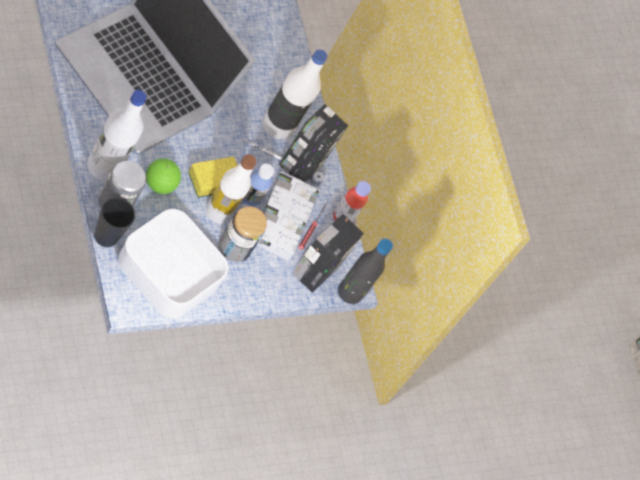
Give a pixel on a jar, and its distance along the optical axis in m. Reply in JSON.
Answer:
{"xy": [243, 234], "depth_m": 4.905}

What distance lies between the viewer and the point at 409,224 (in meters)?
5.427

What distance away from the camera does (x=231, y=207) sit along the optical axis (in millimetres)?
4980

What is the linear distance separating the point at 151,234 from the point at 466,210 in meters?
0.704

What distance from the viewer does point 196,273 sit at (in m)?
4.964

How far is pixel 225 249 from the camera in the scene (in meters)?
4.981

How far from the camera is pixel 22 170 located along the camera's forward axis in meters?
5.651

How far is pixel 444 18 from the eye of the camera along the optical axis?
16.971ft

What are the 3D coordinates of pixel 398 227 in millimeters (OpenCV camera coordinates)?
(184, -29, 5486)

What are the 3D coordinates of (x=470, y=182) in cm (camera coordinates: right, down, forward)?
(32.9, -12.6, 511.5)

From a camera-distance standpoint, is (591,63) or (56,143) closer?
(56,143)

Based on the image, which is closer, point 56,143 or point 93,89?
point 93,89

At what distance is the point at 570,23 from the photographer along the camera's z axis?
20.980ft

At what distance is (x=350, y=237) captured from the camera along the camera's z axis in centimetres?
492.4

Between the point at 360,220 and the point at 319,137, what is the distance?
72.3 cm

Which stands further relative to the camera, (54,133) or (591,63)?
(591,63)

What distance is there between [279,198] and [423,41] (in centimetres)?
52.6

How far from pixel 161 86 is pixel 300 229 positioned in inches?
17.59
